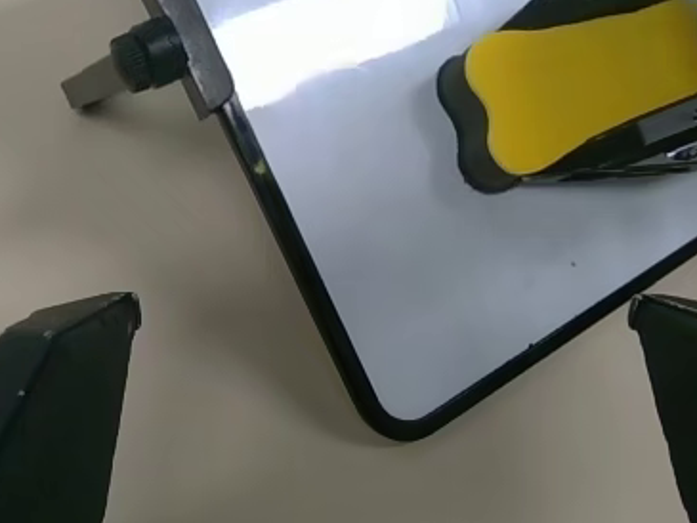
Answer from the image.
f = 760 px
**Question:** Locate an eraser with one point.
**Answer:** 585,81

